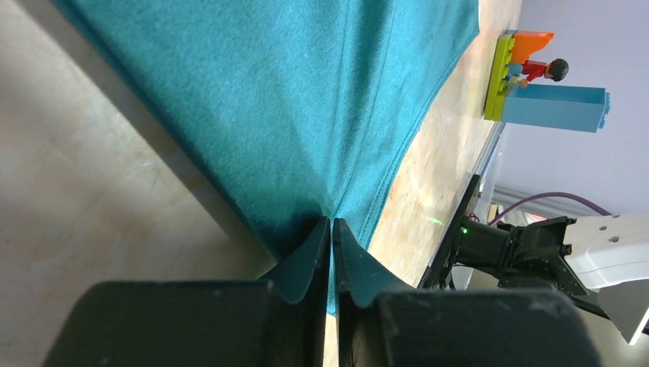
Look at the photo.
Query: How far away from the viewer does the spot at (x=148, y=33) sit?
Result: 6.7 cm
Query: How far away from the viewer does the spot at (x=192, y=169) sit?
Result: 8.7 cm
Query: How far away from the viewer does the spot at (x=630, y=115) sit?
Result: 52.5 cm
Query: How far away from the viewer does the spot at (x=186, y=142) sit?
Result: 8.1 cm
Query: How far away from the viewer does the spot at (x=427, y=69) sit?
Result: 20.5 cm
Query: How far away from the viewer does the spot at (x=296, y=174) sit?
Result: 12.2 cm
